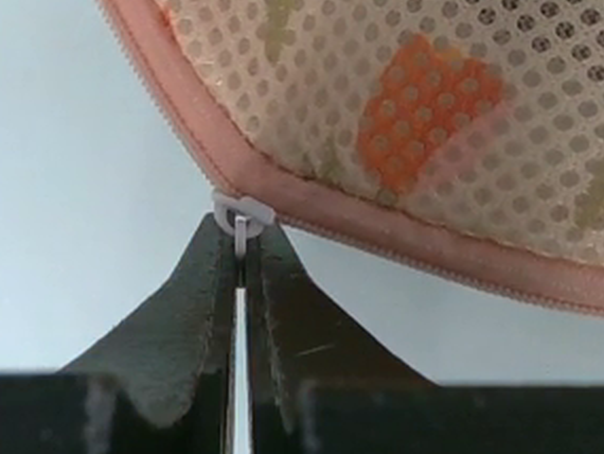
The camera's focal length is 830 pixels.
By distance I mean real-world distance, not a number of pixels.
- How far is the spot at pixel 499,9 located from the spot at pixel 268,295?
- approx 2.1 in
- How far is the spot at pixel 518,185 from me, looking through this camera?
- 4.8 in or so.
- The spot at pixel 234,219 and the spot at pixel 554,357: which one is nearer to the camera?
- It's the spot at pixel 234,219.
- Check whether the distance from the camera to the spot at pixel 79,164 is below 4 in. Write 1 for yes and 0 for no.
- 0
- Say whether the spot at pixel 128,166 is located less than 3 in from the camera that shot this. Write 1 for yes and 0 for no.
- 0
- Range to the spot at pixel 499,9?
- Depth: 4.7 in.
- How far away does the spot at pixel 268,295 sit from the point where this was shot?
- The depth is 4.1 in.
